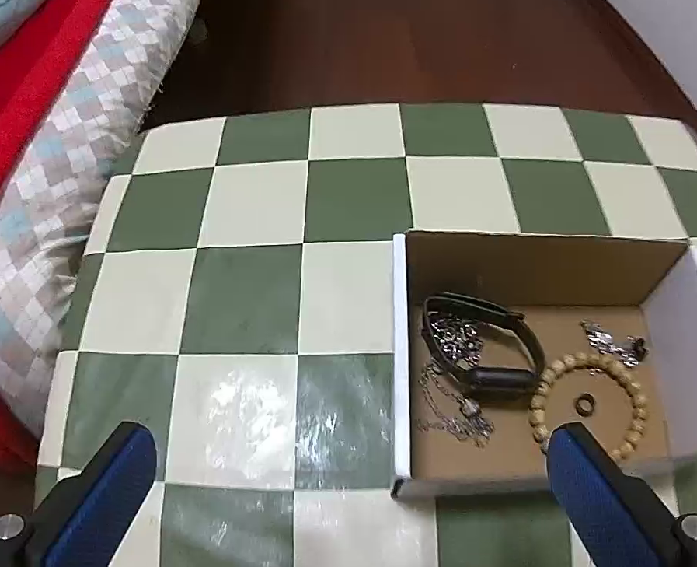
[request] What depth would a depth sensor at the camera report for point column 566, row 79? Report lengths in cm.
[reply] 111.2 centimeters
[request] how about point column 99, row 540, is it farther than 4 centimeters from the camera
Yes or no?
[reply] Yes
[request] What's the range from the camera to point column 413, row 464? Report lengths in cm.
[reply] 23.7 centimeters
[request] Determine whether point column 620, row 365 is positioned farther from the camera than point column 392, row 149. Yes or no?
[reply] No
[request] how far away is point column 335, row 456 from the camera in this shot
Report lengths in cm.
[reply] 24.3 centimeters
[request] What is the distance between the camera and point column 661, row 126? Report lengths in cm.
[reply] 37.6 centimeters
